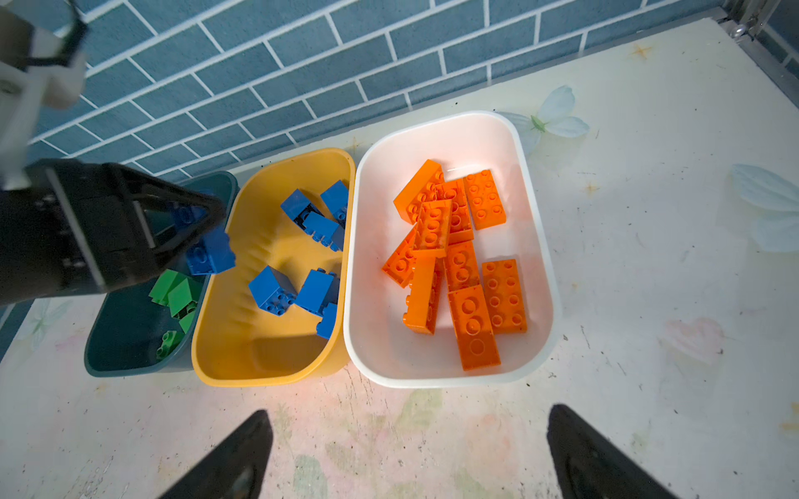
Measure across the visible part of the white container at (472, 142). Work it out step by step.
Actual size ≈ 16.6 cm
Edges: (349, 260), (545, 241)
Apparent size = √((545 - 349)² + (260 - 241)²) = 197 px
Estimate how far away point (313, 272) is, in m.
0.31
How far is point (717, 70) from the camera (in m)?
0.30
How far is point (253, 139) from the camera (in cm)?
50.3
